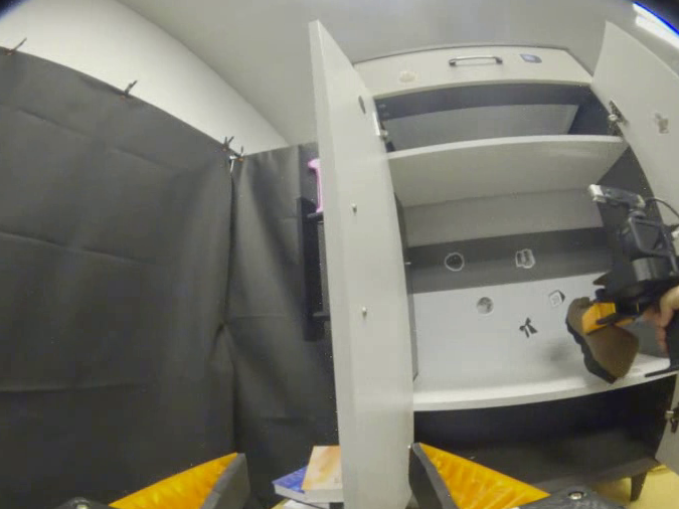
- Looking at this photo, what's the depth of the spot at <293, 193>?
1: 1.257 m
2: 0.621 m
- 1: 1.257 m
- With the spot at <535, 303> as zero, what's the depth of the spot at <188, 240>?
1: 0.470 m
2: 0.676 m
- 1: 0.470 m
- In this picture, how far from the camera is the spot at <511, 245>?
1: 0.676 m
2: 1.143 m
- 1: 0.676 m
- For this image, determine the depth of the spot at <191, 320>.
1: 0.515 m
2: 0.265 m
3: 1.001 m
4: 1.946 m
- 3: 1.001 m
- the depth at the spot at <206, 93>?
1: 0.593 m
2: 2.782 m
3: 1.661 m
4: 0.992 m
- 3: 1.661 m
